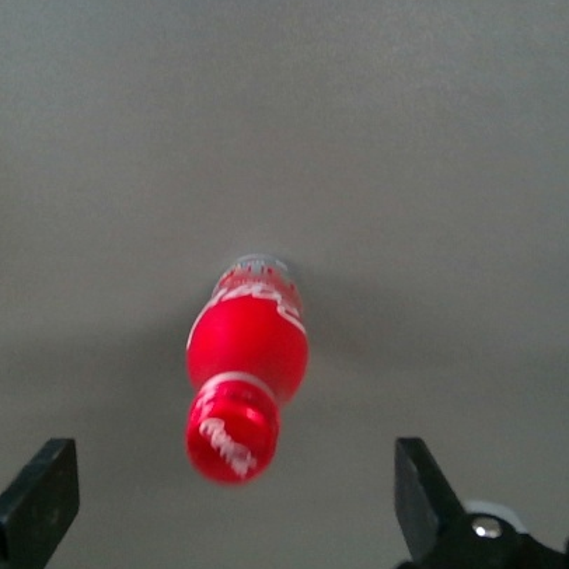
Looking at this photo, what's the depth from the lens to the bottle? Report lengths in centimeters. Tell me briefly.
The bottle sits 19.8 cm from the camera.
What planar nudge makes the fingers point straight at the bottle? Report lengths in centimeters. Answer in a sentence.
The end effector points straight at the bottle after shifting 0.3 cm right and 1.7 cm up.
